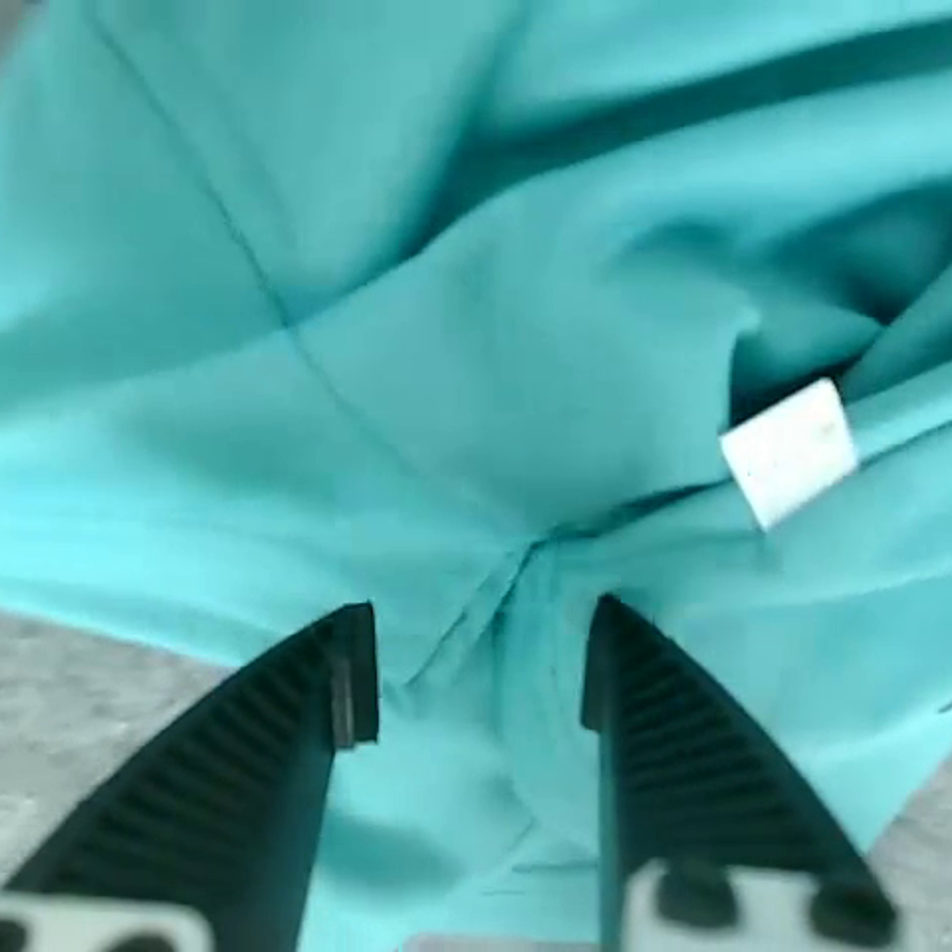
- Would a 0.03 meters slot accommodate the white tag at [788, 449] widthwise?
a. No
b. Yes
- b.
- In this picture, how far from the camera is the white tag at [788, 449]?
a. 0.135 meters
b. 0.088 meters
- a.
